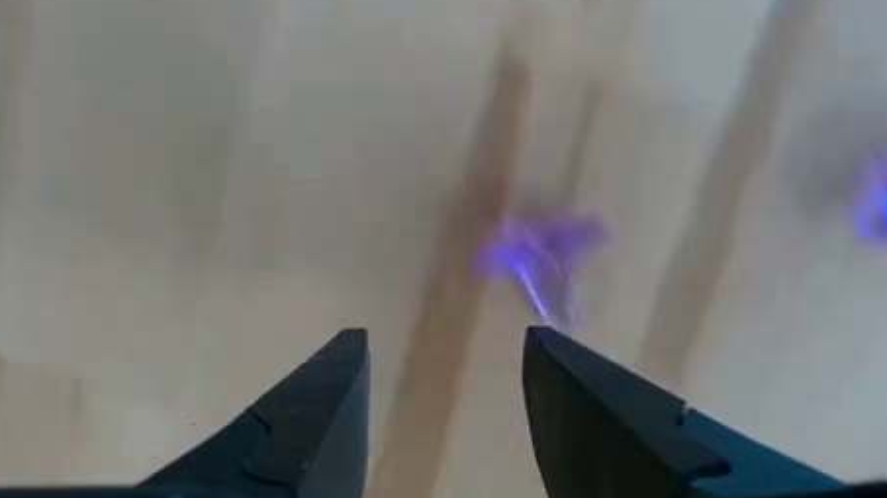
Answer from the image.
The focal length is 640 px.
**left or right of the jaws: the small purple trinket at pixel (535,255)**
Right.

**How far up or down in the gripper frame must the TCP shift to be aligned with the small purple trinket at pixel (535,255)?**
Up 1.0 cm.

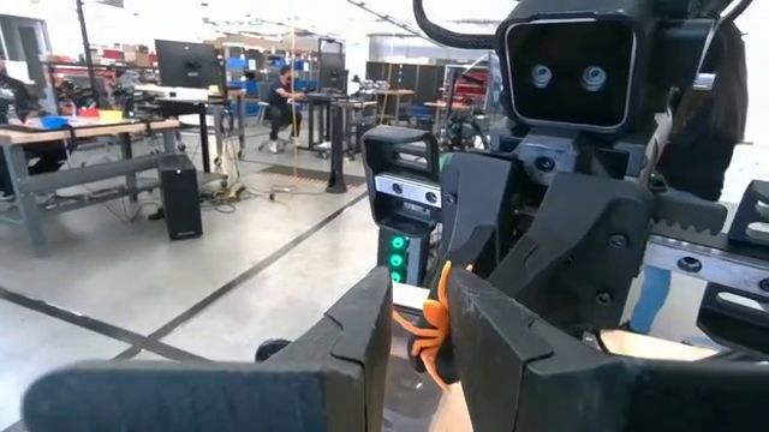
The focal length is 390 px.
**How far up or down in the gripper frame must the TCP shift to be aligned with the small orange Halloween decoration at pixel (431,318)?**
Down 0.8 cm.

